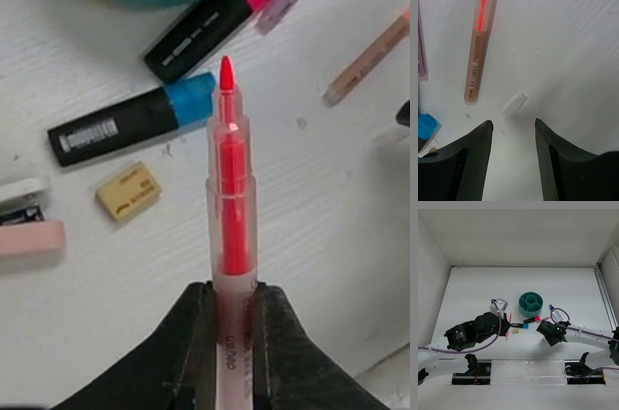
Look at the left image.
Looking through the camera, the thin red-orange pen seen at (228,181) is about 0.12 m away.
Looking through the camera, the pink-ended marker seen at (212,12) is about 0.39 m away.
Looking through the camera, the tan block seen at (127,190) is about 0.37 m away.
